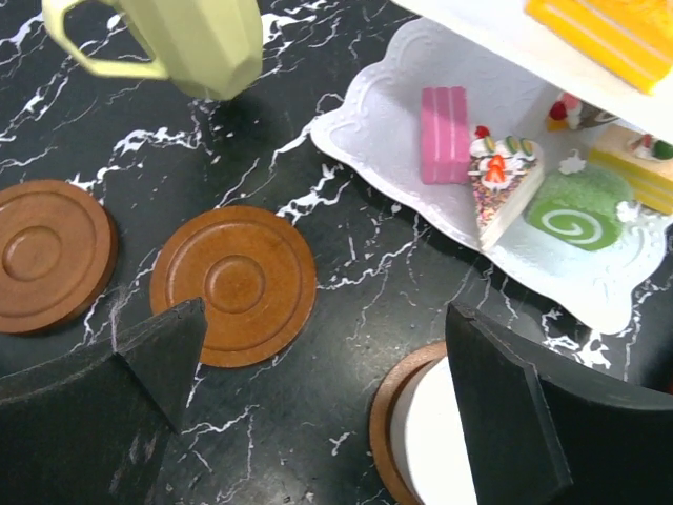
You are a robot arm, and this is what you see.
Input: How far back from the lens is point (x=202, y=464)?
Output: I'd say 27.6 cm.
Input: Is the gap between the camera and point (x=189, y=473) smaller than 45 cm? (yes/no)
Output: yes
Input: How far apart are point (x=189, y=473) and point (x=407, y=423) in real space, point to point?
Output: Around 15.7 cm.
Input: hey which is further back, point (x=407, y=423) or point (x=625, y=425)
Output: Point (x=407, y=423) lies farther out.
